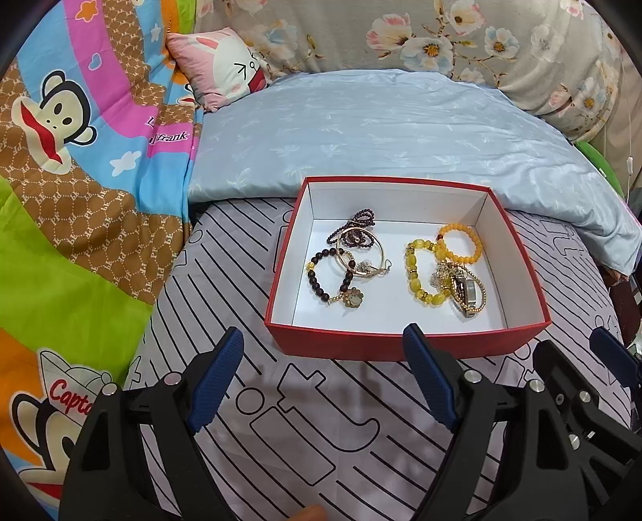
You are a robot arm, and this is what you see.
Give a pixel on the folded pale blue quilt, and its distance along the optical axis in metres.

(381,132), 0.404 m

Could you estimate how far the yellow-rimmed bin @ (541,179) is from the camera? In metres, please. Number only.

not in this picture

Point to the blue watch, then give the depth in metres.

not in the image

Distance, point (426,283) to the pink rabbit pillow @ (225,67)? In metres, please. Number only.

0.843

